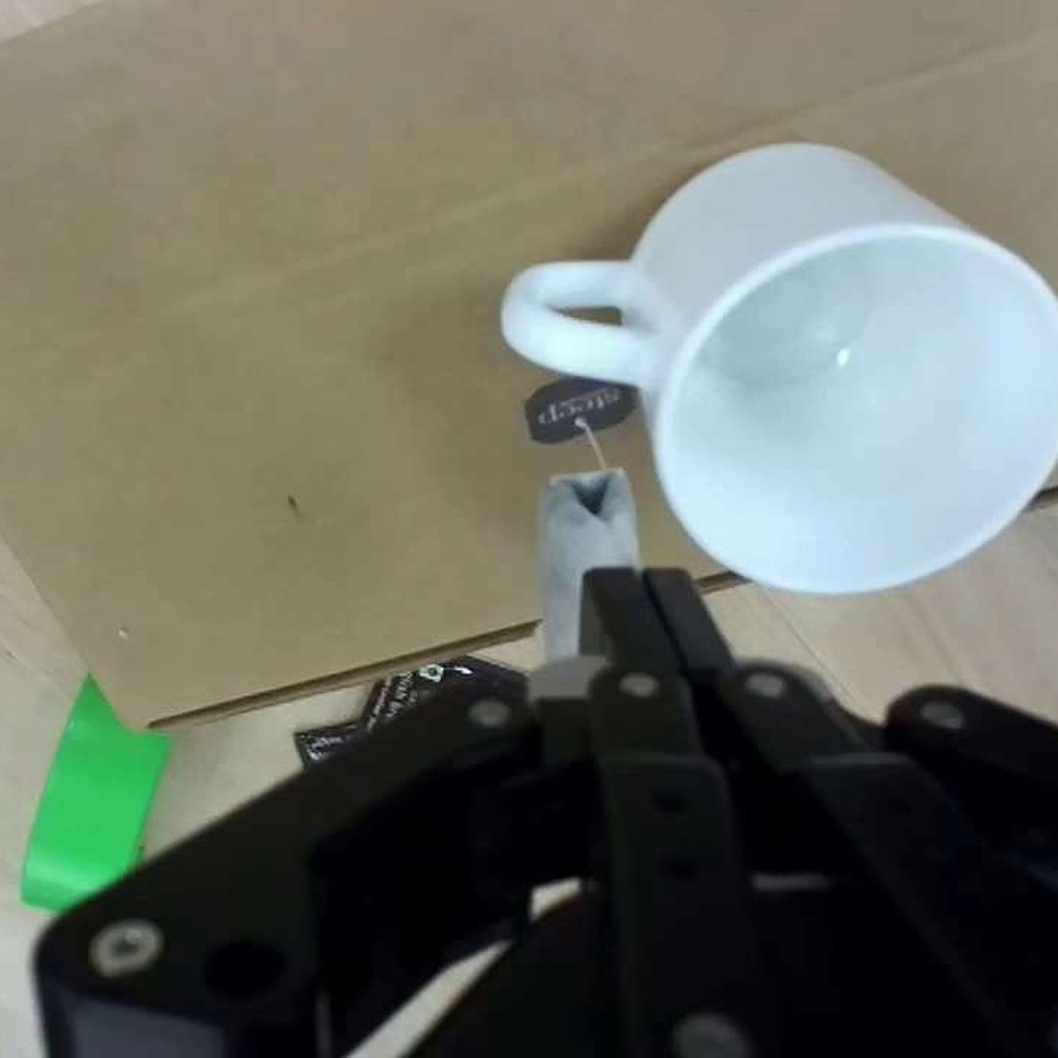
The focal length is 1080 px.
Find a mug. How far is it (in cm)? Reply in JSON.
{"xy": [869, 397], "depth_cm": 25.6}
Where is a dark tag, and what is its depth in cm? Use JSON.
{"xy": [576, 409], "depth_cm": 30.3}
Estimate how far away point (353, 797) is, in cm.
10.4
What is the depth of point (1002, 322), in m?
0.210
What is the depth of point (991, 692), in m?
0.452
